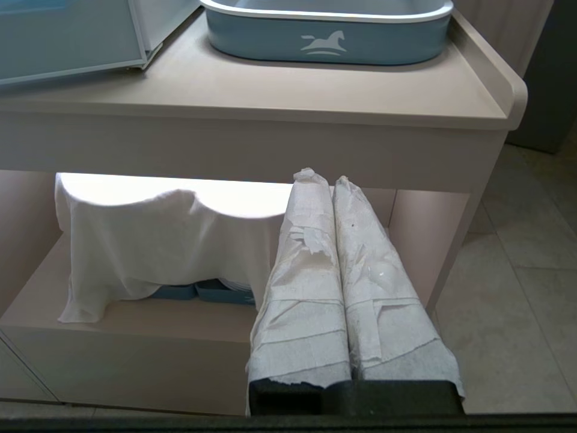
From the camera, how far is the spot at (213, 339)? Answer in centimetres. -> Estimated at 77 centimetres.
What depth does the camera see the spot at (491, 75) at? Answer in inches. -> Approximately 17 inches.
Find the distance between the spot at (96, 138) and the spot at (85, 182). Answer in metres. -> Close to 0.29 metres.
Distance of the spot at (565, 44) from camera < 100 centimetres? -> Nope
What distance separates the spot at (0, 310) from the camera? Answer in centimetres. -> 80 centimetres, roughly.
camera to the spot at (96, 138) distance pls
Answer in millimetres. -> Maybe 466 millimetres.
